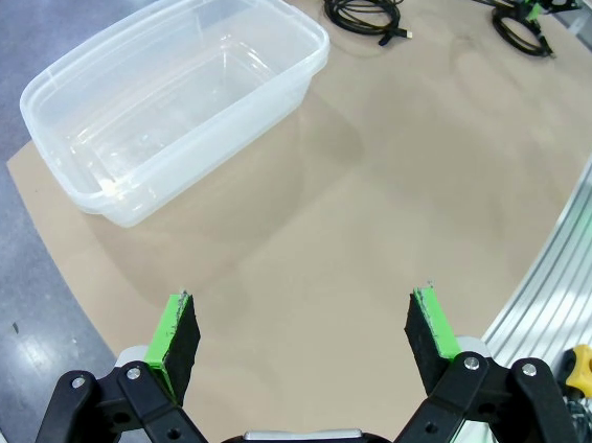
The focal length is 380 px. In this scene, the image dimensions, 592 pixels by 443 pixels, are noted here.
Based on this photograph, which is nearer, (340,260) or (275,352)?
(275,352)

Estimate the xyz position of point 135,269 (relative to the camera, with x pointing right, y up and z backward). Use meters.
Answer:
(-0.180, -0.052, -0.397)

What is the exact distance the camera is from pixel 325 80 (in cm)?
52.6

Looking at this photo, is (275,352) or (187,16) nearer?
(275,352)

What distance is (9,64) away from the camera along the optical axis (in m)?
1.586

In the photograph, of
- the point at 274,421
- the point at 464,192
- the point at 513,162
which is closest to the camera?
the point at 274,421

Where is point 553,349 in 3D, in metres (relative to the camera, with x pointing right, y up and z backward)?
(0.481, -0.236, -0.564)

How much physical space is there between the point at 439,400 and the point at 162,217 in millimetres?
394

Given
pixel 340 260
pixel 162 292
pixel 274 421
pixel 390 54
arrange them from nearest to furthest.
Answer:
pixel 274 421
pixel 162 292
pixel 340 260
pixel 390 54

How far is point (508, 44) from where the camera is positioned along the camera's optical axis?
64.0 centimetres

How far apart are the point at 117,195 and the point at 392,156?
0.344 meters

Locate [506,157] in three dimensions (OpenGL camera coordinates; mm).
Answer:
(325, 101, -519)

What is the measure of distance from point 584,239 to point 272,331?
712mm

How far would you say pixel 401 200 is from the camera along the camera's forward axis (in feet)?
1.530

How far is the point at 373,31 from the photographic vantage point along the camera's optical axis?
0.574 meters

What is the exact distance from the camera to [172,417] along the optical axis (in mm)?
78

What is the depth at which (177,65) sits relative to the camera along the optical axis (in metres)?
0.487

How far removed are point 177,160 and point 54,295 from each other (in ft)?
3.996

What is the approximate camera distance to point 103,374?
1.128m

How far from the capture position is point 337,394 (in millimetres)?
371

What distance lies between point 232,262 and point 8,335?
1.316 meters

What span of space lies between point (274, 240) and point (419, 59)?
40.2cm

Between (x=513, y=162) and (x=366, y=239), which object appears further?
(x=513, y=162)
